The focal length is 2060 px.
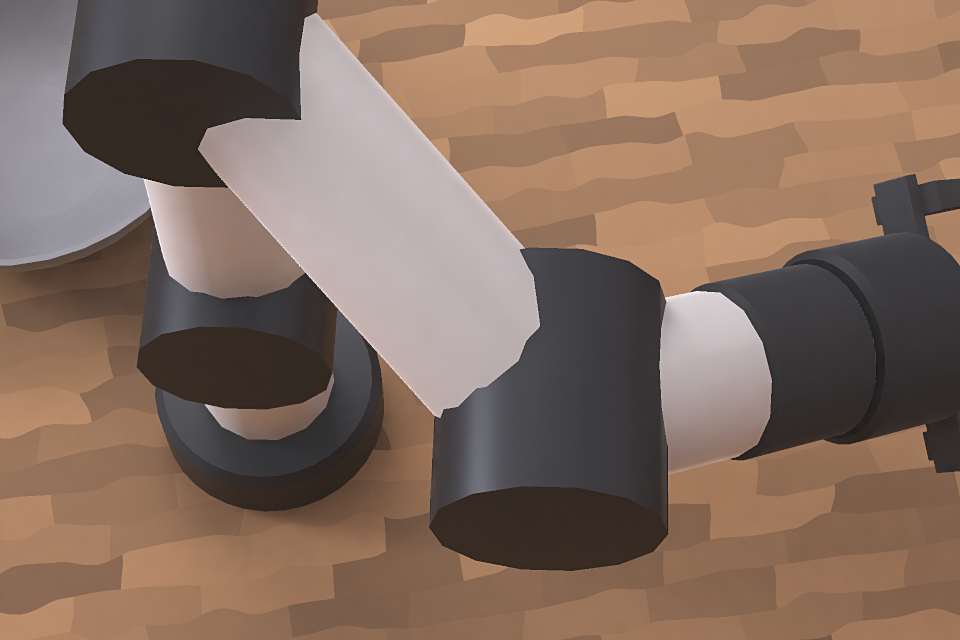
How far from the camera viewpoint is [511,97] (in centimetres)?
102.3

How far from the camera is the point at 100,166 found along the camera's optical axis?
39.43 inches

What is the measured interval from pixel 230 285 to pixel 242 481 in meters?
0.150

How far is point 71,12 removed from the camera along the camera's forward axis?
1.020 meters

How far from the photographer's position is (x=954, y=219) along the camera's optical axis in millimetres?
991

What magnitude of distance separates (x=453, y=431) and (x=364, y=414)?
254 mm

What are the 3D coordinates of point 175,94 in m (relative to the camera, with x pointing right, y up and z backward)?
(-0.093, 0.069, -0.631)

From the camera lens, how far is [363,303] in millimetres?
656

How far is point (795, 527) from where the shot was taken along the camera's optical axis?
3.021 ft

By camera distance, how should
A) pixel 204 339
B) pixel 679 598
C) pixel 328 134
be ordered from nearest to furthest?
1. pixel 328 134
2. pixel 204 339
3. pixel 679 598

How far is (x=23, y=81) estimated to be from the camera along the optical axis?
1.023 metres

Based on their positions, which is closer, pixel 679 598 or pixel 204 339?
pixel 204 339

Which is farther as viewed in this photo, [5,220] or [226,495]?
[5,220]

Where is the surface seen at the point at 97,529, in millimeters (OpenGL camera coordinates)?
(-171, -94, -922)

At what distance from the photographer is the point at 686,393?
0.676 metres

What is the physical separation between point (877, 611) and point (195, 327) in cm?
33.3

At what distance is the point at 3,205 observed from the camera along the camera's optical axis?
992 millimetres

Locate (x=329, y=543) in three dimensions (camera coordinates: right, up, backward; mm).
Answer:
(-67, -100, -918)

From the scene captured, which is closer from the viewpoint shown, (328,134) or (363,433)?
(328,134)

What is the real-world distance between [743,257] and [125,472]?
0.307 metres

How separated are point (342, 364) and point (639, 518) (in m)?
0.293

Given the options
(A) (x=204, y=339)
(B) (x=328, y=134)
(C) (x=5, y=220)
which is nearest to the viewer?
(B) (x=328, y=134)

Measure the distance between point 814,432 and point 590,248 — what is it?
28.5cm
